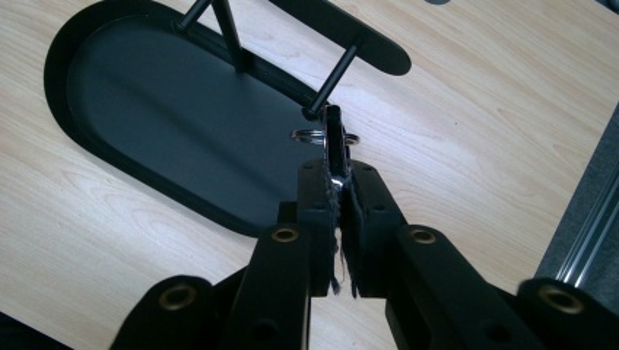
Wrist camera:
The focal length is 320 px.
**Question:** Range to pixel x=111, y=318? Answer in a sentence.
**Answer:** It's 30.5 cm away.

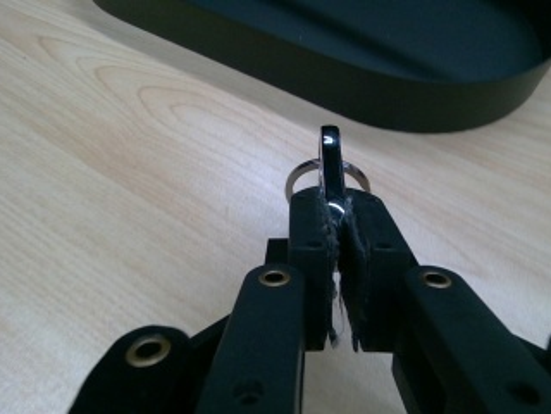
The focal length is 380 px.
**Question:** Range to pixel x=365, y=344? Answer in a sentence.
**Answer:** It's 8.0 cm away.

